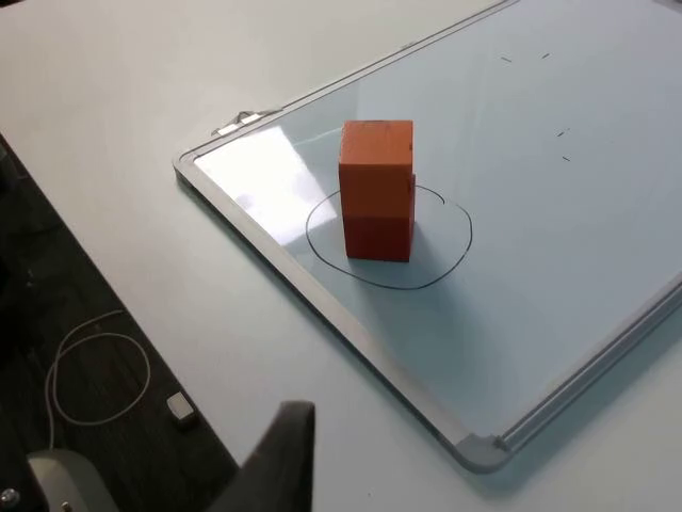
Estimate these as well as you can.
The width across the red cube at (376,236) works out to 0.051 metres.
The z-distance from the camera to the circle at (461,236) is 0.524 metres.
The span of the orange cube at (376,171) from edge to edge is 0.051 metres.
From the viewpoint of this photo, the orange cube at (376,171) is 0.435 metres away.
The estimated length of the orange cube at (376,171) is 0.107 metres.
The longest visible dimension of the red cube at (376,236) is 0.108 metres.
